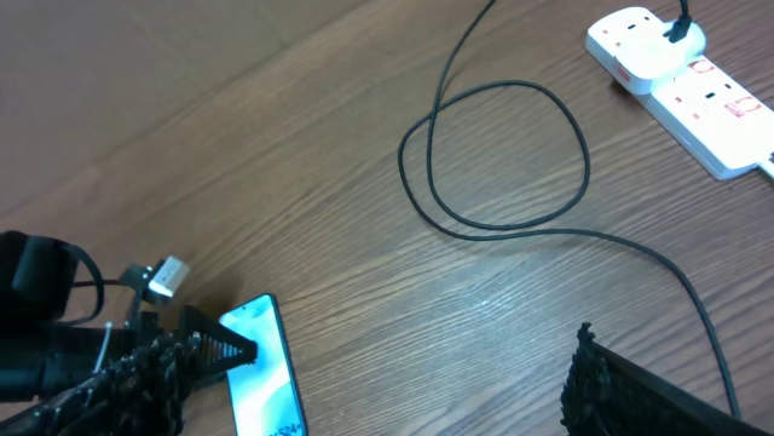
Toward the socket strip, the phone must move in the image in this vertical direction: up.
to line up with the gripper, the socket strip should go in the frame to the left.
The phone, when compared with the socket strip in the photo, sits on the left.
